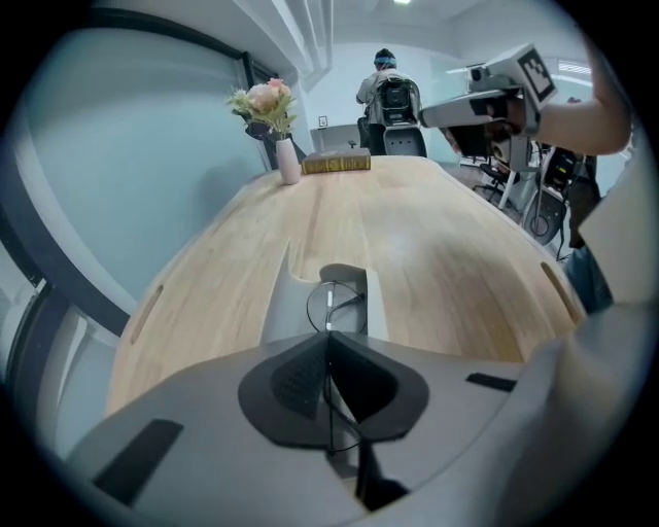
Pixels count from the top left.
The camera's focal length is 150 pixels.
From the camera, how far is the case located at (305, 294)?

The camera is 0.161 m from the case located at (305, 294).

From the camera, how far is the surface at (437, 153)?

The camera is 2.602 m from the surface at (437, 153).

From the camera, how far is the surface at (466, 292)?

The camera is 0.131 m from the surface at (466, 292).

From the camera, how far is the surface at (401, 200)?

The camera is 0.279 m from the surface at (401, 200).

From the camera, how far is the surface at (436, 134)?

The camera is 2.344 m from the surface at (436, 134).

